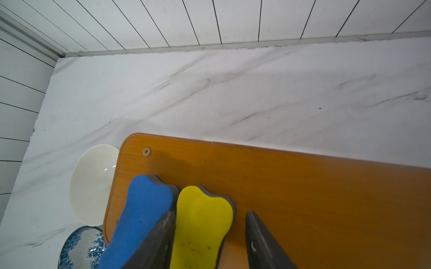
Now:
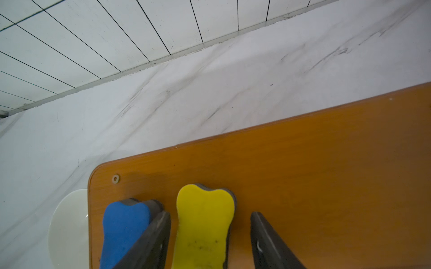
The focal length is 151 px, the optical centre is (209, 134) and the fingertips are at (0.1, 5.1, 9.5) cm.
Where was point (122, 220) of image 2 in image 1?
[144, 194]
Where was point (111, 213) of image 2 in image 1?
[137, 183]
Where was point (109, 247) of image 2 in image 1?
[127, 215]
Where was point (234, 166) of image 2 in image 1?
[265, 186]
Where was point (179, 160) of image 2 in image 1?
[210, 158]
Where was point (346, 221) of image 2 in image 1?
out of view
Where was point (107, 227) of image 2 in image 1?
[131, 195]
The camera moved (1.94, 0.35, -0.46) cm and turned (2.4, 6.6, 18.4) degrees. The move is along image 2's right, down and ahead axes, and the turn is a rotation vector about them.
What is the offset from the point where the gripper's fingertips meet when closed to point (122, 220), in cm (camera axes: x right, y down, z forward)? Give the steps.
Match in image 1: (144, 194)
Lens distortion: small
Corrected for the turn = (144, 194) rotated by (-2.4, -6.6, -18.4) degrees = (146, 226)
Shift in x = 146 - 122 = 24 px
Pixels from centre = 146 - 209 = -63 px
Depth = (focal length · move right - pixels from centre · move ahead) / shift = (151 · 1.94 - (-63) · (-0.46)) / 24 = (292.94 - 28.98) / 24 = 263.96 / 24 = 11.0 cm
Right of the camera ≈ -6.4 cm
Down from the camera ≈ 5.8 cm
From the fingertips = (right, down, depth) - fingertips = (-6.4, 5.8, 11.0) - (0.1, 5.1, 9.5) = (-6.5, 0.7, 1.5) cm
Is that point where the fingertips would close? no
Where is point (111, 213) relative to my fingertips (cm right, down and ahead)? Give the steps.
Match in image 1: (137, 183)
Lens distortion: small
Corrected for the turn = (137, 183) rotated by (-2.4, -6.6, -18.4) degrees = (135, 218)
Shift in x = 135 - 111 = 24 px
Pixels from centre = 135 - 209 = -74 px
Depth = (focal length · move right - pixels from centre · move ahead) / shift = (151 · 1.94 - (-74) · (-0.46)) / 24 = (292.94 - 34.04) / 24 = 258.9 / 24 = 10.8 cm
Right of the camera ≈ -7.0 cm
Down from the camera ≈ 5.2 cm
From the fingertips = (right, down, depth) - fingertips = (-7.0, 5.2, 10.8) - (0.1, 5.1, 9.5) = (-7.1, 0.1, 1.3) cm
Is that point where the fingertips would close? no
